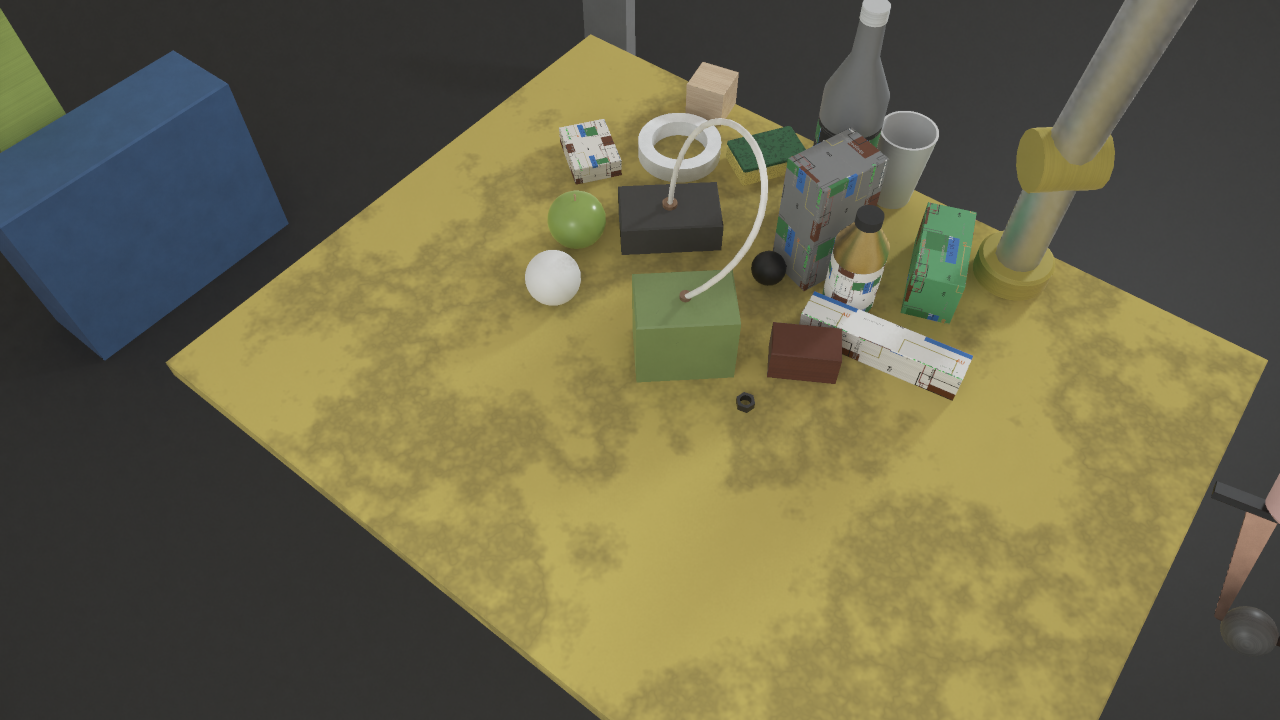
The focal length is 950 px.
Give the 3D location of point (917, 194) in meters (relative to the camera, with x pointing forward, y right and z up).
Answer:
(1.269, 0.370, 0.221)

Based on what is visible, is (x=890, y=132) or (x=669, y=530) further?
(x=890, y=132)

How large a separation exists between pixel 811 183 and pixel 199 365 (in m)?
0.733

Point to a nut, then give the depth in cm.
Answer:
[743,406], 106.2 cm

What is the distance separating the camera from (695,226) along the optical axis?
117.3cm

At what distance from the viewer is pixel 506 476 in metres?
1.023

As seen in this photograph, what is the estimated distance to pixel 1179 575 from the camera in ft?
5.877

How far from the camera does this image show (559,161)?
1.308 metres

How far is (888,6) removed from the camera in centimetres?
101.0

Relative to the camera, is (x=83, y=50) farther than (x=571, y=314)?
Yes

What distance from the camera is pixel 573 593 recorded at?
3.106 ft

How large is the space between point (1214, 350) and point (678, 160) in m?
0.668

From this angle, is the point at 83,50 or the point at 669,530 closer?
the point at 669,530

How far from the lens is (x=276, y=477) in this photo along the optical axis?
6.288 feet

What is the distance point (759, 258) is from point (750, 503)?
0.313 m

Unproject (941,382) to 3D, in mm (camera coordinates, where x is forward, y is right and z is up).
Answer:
(1064, 337, -25)

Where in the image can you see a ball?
(552, 277)

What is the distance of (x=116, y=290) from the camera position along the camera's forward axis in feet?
6.606

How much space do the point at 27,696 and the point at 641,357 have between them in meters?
1.370
